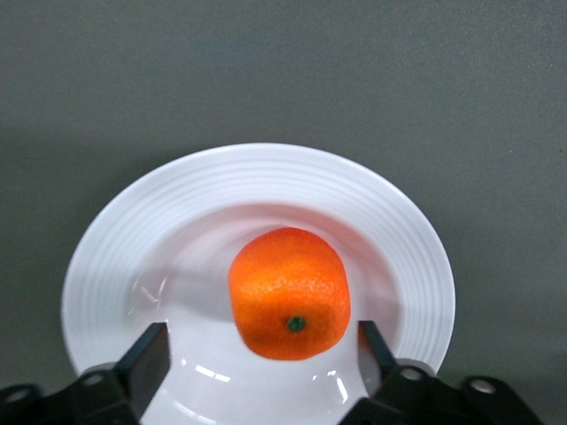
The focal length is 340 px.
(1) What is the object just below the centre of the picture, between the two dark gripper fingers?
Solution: An orange fruit
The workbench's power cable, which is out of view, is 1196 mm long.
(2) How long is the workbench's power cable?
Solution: The workbench's power cable is 1196 mm long.
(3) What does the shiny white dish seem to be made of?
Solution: Glazed ceramic
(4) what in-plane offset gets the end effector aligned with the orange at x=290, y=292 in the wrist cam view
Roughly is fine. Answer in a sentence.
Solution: To face the orange at x=290, y=292 head-on, the hand should translate 0 in to the right and 1 in up.
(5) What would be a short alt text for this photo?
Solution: Gripper over fruit on a white plate
